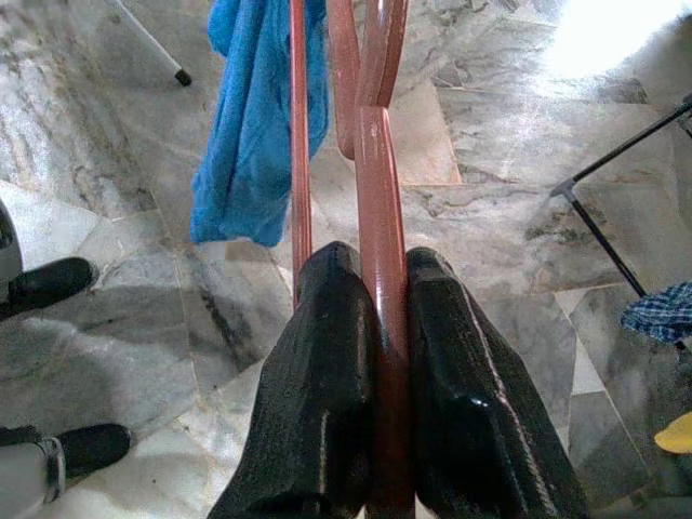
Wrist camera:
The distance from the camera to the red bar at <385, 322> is 7.4 centimeters.
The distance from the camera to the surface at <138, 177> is 84.0 centimeters.
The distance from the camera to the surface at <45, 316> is 71.7 centimeters.
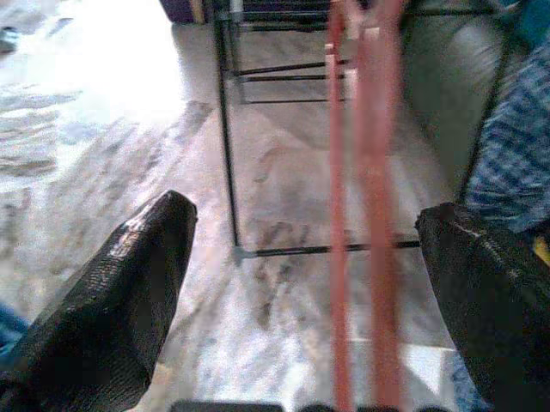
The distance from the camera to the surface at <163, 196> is 9.1 centimeters.
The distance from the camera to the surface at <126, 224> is 7.6 centimeters.
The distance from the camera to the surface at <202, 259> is 85.3 centimeters.
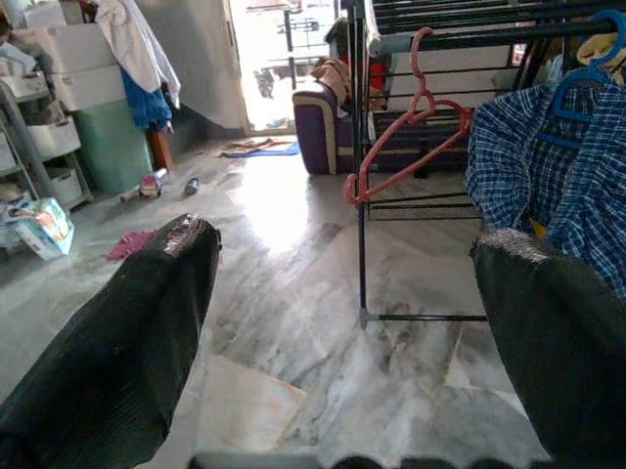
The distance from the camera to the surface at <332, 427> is 89.2 centimeters.
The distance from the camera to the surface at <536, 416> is 7.8 centimeters.
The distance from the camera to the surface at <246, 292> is 135.0 centimeters.
